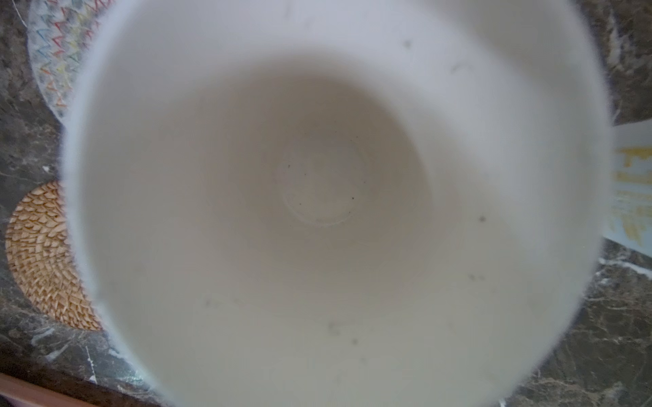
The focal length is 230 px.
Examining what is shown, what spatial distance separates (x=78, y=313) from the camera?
0.168 meters

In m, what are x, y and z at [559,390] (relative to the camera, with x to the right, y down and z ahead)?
(0.191, 0.145, 0.186)

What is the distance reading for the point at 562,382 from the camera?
7.27 inches

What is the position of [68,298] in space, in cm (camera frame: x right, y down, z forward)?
(-18.8, 6.6, 16.6)

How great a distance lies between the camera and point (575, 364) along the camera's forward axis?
0.181 meters

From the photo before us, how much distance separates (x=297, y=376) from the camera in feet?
0.209

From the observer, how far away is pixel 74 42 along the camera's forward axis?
0.132 m

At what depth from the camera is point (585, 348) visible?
178 millimetres

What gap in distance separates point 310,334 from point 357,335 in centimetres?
1.1

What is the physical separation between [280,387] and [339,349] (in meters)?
0.014

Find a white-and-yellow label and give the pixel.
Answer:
(631, 182)

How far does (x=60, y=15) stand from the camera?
12.9 centimetres

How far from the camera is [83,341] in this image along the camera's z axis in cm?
17.9
